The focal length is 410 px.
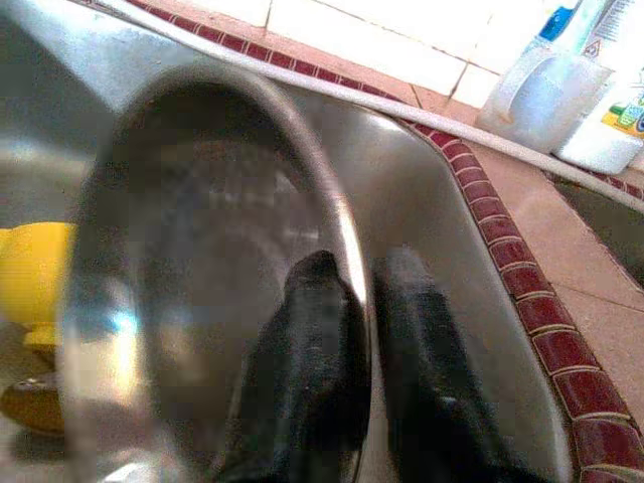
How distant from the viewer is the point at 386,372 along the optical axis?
0.068m

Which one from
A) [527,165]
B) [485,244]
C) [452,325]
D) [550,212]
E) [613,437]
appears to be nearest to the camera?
[452,325]

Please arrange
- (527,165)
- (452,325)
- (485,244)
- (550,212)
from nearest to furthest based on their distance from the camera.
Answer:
(452,325) → (485,244) → (550,212) → (527,165)

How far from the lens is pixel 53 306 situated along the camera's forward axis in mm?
197

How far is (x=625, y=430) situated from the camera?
0.136 meters

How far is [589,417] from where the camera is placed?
139 mm

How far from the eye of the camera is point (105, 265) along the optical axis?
17.5cm

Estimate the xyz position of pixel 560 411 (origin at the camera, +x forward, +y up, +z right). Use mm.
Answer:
(144, -62, 84)

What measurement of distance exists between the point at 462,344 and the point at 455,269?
0.589 feet

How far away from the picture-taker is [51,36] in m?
0.294

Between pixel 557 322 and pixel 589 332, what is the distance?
0.013 meters

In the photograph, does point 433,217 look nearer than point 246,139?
No

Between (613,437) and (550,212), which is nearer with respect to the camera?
(613,437)

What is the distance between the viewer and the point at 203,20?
31.6cm

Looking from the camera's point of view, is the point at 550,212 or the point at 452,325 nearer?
the point at 452,325

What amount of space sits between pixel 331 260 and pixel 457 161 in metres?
0.226

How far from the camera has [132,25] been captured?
0.953 feet

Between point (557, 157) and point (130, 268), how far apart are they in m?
0.352

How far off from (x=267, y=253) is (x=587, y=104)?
0.302 meters

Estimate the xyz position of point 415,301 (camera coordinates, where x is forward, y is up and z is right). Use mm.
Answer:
(71, -11, 16)

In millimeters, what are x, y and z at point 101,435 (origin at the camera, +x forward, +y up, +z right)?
(157, -77, -86)

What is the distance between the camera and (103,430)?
0.158 metres

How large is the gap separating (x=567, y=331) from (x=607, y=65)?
26.6cm
